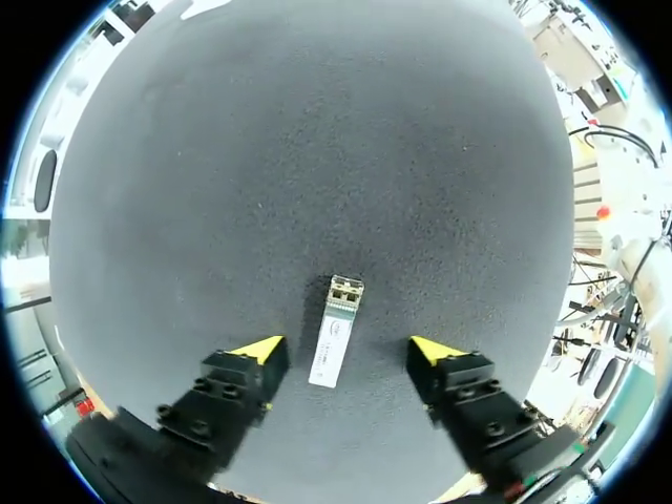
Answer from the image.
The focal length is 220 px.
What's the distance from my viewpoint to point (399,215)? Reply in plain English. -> That's 3.9 in.
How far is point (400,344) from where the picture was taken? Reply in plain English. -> It's roughly 4.0 in from the lens.
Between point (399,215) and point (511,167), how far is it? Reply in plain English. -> 3.4 in
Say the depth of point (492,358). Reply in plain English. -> Point (492,358) sits about 4.2 in away.
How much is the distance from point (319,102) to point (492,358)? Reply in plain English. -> Looks like 7.1 in.
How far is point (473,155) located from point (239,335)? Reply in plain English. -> My estimate is 6.3 in.
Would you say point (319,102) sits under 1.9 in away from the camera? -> no
